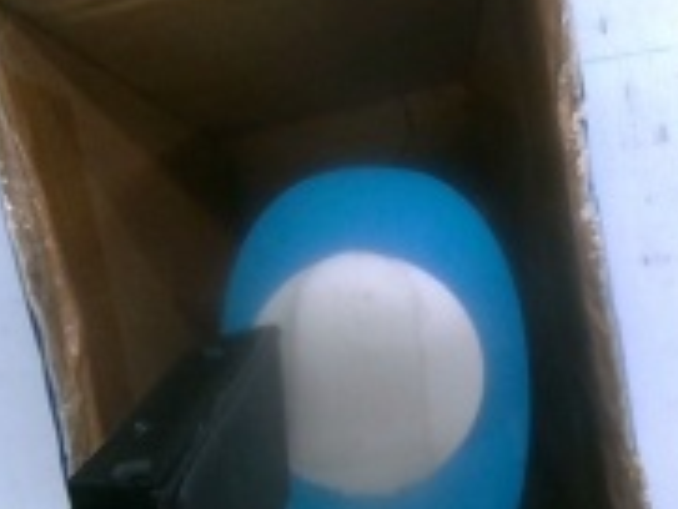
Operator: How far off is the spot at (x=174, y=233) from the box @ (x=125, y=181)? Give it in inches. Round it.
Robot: 1in
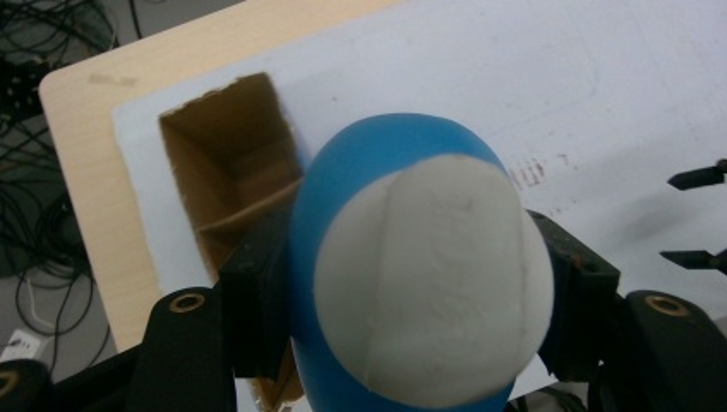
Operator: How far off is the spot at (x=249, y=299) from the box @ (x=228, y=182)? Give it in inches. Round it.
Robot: 15in
